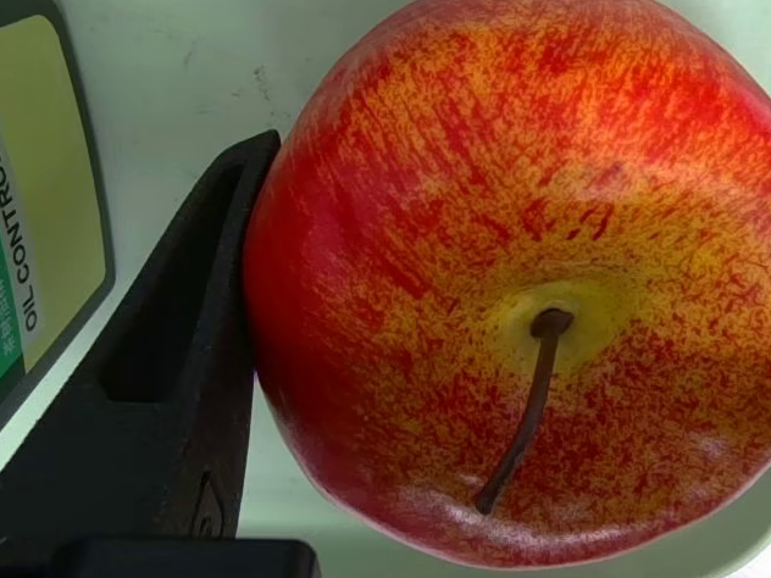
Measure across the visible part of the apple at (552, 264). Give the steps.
Actual size ≈ 6.8 cm
Endpoints: (383, 529), (701, 32)
Size in the image = √((701 - 383)² + (529 - 32)²) = 590 px
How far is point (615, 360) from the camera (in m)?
0.085
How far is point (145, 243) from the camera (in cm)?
16.0
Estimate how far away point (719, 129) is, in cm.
7.9
